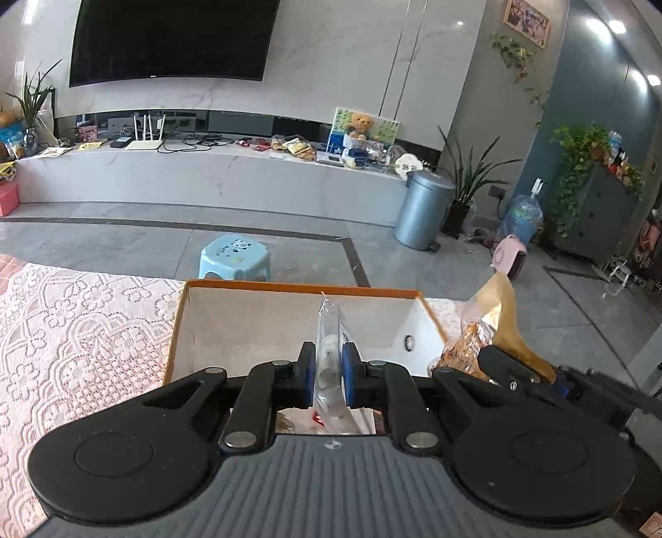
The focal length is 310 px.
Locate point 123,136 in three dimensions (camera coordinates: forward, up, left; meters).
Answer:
(1.367, 0.818, 1.218)

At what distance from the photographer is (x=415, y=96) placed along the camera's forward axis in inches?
62.82

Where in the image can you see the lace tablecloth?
(74,331)

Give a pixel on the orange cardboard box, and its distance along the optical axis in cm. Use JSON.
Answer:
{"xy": [256, 314], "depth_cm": 36.9}

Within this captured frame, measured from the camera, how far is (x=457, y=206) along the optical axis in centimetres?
189.0

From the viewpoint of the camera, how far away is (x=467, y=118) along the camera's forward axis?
173.0 cm

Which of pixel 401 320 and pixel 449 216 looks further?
pixel 449 216

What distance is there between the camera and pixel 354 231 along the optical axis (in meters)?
1.679

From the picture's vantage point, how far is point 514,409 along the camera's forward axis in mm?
64

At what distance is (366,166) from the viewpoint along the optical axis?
5.400 ft

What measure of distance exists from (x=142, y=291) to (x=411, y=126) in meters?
1.789

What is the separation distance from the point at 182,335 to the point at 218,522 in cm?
29.2

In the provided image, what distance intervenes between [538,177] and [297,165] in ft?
6.406

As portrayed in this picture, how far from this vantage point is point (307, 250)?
1432mm

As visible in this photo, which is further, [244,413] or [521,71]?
[521,71]

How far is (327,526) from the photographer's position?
0.133 feet

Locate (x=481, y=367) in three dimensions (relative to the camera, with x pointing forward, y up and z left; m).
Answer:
(0.174, -0.058, -0.095)

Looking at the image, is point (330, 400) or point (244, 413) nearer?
point (244, 413)

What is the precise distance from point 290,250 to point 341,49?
1153 millimetres
